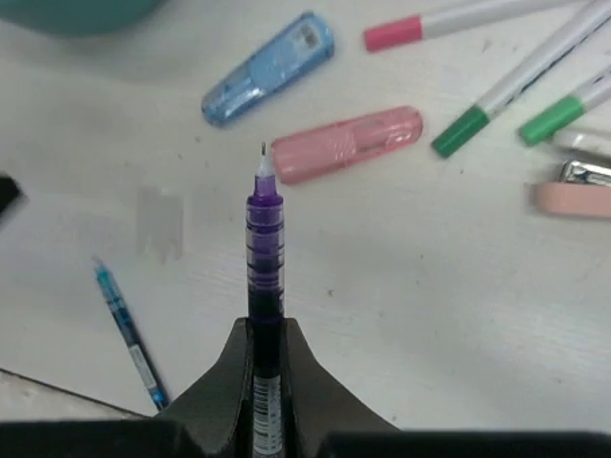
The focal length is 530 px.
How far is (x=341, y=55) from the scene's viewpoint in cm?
30.6

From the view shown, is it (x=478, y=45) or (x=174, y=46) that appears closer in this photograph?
(x=478, y=45)

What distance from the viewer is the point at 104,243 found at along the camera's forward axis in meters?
0.34

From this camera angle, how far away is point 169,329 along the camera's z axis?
0.34 m

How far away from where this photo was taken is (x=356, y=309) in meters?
0.32

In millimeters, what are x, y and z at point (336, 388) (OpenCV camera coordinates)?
(5, 28, 91)

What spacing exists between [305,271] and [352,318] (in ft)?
0.13

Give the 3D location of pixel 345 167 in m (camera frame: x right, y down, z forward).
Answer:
(0.023, -0.035, 0.310)

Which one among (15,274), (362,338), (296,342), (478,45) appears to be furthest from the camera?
(15,274)

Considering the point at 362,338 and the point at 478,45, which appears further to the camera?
the point at 362,338

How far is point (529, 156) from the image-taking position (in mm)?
294

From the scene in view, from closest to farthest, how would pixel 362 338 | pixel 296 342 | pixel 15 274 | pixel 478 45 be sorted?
pixel 296 342
pixel 478 45
pixel 362 338
pixel 15 274

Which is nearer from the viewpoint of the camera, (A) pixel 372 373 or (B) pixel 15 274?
(A) pixel 372 373

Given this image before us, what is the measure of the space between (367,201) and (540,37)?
0.405ft

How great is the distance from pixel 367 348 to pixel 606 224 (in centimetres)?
14.6

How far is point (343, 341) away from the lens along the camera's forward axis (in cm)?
31.9

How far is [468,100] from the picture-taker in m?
0.30

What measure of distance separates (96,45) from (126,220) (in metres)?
0.11

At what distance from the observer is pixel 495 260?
0.30 m

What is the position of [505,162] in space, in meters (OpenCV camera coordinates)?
(0.108, -0.036, 0.296)

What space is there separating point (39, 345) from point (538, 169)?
33.6 centimetres

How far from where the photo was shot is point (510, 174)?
296 mm

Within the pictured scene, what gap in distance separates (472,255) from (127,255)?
0.21 metres
